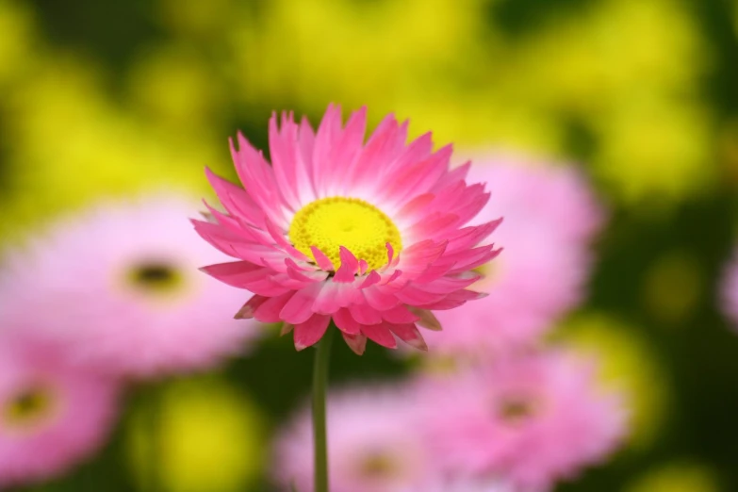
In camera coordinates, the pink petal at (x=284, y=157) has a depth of 7.3 in.
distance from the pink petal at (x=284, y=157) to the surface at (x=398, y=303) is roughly 1.2 in
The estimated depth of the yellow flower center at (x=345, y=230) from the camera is 7.3 in.
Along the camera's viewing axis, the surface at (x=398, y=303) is 6.6 in out.
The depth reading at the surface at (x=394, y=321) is 6.6 in.
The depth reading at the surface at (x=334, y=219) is 7.3 in.
